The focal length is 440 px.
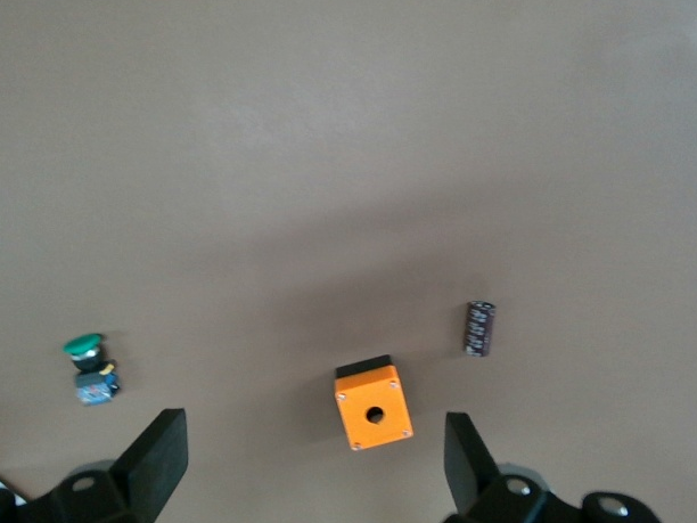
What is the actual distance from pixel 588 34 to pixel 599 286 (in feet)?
0.957

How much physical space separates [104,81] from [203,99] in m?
0.104

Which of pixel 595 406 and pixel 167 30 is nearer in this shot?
pixel 167 30

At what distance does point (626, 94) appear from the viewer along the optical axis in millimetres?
494

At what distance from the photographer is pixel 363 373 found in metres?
0.519

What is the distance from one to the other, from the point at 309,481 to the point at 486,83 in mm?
542

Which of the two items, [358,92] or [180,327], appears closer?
[358,92]

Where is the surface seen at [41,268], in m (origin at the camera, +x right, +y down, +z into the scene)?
(-0.355, 0.008, 0.505)

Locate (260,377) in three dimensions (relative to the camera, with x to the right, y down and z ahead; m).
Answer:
(-0.110, 0.145, 0.549)

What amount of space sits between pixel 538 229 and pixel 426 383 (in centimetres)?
23.5

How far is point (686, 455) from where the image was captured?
1.990 feet

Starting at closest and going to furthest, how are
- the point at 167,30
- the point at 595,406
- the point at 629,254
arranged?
1. the point at 167,30
2. the point at 629,254
3. the point at 595,406

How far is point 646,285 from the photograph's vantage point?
547mm

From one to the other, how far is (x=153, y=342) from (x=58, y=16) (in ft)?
1.192

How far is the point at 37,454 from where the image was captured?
1.831 feet

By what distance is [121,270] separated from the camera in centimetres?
51.1

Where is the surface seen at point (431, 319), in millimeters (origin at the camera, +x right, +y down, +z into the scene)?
(102, 72, 543)

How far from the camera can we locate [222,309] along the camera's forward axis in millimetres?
527

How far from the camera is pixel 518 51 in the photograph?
47.8 centimetres

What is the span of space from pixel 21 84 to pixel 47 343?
0.293 metres

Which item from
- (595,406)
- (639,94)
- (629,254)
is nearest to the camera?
(639,94)

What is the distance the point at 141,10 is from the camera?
0.450 m

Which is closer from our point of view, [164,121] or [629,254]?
[164,121]
